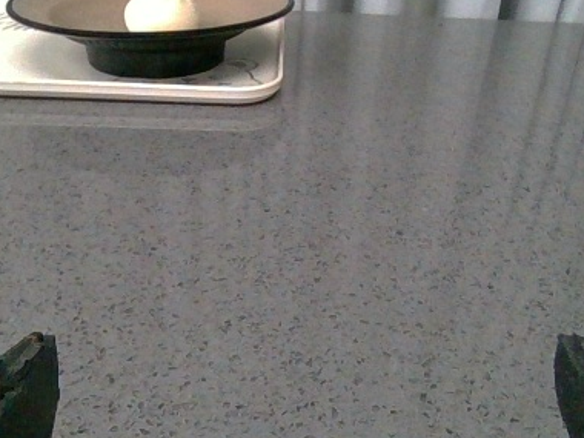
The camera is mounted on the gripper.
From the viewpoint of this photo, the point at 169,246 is 10.8 inches away.
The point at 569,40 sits 25.4 inches from the camera.
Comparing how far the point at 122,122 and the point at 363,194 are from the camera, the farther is the point at 122,122.
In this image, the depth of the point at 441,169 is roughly 14.2 inches.
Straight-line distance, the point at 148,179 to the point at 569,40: 19.9 inches.
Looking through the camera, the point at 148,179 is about 13.0 inches away.
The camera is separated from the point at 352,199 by 12.7 inches.
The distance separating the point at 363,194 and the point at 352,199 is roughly 0.4 inches.
